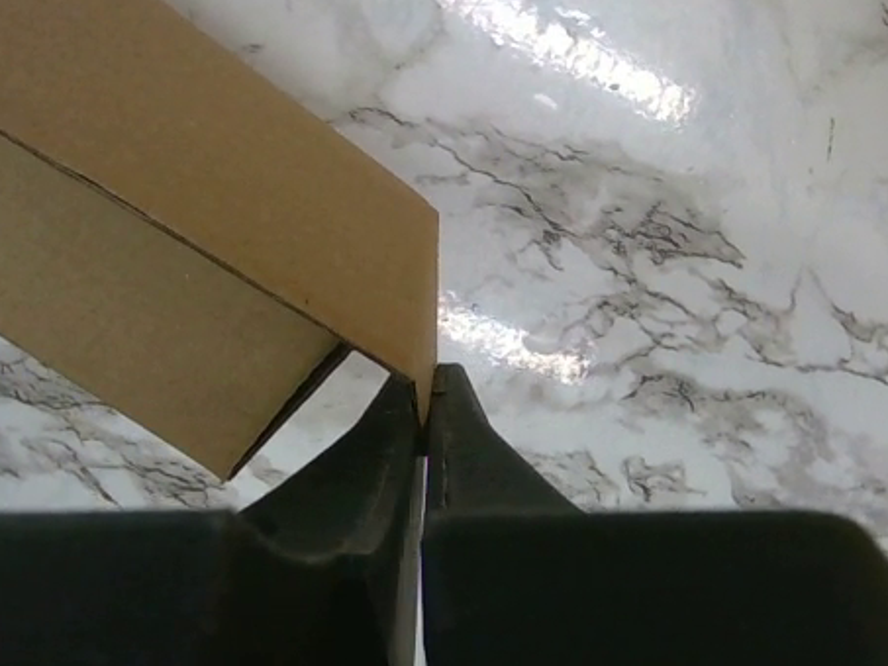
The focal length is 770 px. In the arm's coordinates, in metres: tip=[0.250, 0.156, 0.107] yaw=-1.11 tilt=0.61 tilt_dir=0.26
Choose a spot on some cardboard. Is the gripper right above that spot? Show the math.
Cardboard: at (53, 151)
Going straight down, the gripper lands at: (398, 261)
Error right in the image ~ -0.052 m
Error up in the image ~ 0.048 m
Image right, in the arm's axes = (cos(yaw), sin(yaw)) = (cos(-1.11), sin(-1.11)) = (0.445, -0.896)
Image up, in the arm's axes = (-sin(yaw), cos(yaw)) = (0.896, 0.445)
Move = error right * image right + error up * image up = -0.052 * (0.445, -0.896) + 0.048 * (0.896, 0.445) = (0.020, 0.068) m
New position = tip + move = (0.250, 0.156) + (0.020, 0.068) = (0.270, 0.224) m
Length of the move = sqrt(0.020**2 + 0.068**2) = 0.071 m
Lined up (within 0.02 m)? 0.071 >= 0.02, so no
